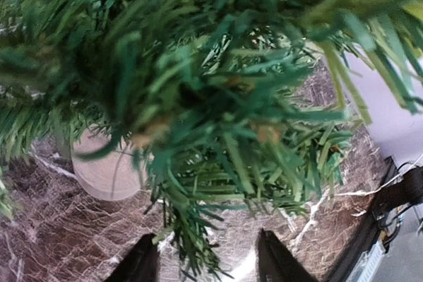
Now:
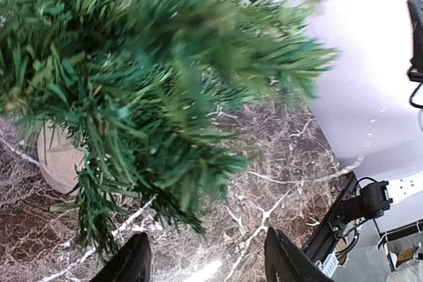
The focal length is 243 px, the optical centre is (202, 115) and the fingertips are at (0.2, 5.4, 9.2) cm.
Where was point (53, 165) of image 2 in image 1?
[93, 175]
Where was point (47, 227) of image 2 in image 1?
[91, 243]
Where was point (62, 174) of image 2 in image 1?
[105, 182]
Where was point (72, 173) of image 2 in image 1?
[116, 178]
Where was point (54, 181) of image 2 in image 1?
[97, 191]
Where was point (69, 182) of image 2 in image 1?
[114, 189]
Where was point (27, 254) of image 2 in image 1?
[71, 273]
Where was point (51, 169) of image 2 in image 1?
[93, 179]
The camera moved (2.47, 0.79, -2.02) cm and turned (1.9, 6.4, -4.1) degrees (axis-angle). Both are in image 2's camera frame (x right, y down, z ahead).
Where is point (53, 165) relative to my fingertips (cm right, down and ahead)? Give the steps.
Match in image 1: (93, 175)
Lens distortion: too large to triangulate
Depth by eye ≈ 22.5 cm
Right of the camera ≈ -16.2 cm
Down from the camera ≈ 5.4 cm
From the fingertips = (right, down, depth) - fingertips = (-16.2, 5.4, 22.5) - (0.2, 5.4, 9.2) = (-16.4, 0.0, 13.3) cm
If I closed now, would that point be between the fingertips? no
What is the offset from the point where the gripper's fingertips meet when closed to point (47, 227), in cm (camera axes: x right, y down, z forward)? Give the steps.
Match in image 1: (91, 243)
Lens distortion: too large to triangulate
Depth by eye ≈ 22.4 cm
Right of the camera ≈ -18.2 cm
Down from the camera ≈ 13.1 cm
From the fingertips = (right, down, depth) - fingertips = (-18.2, 13.1, 22.4) - (0.2, 5.4, 9.2) = (-18.4, 7.7, 13.2) cm
If I closed now, would that point be between the fingertips? no
